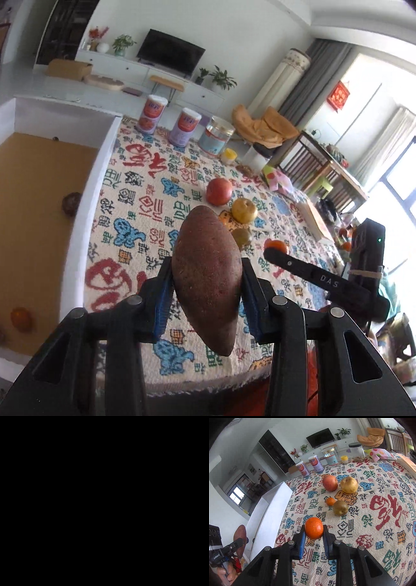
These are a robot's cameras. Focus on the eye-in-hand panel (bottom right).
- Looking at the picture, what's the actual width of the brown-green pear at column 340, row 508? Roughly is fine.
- 46 millimetres
